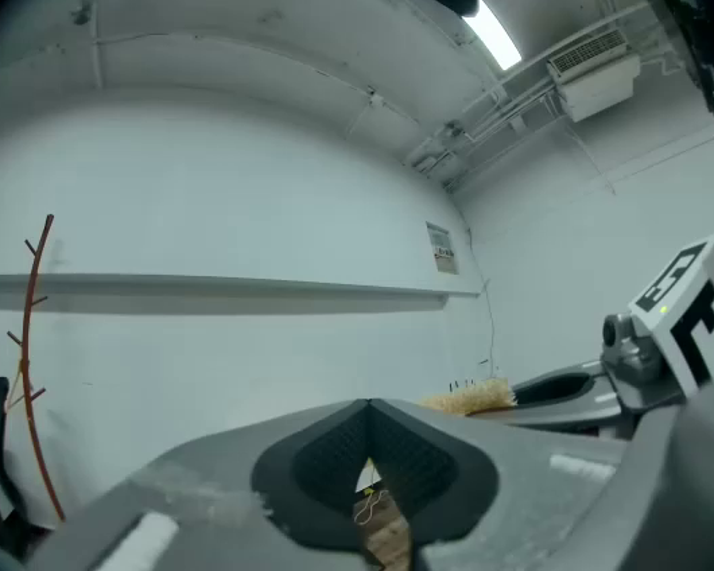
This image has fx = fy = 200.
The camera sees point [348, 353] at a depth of 128 cm.
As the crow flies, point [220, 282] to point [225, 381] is 50 cm.
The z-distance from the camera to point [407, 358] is 154 cm.
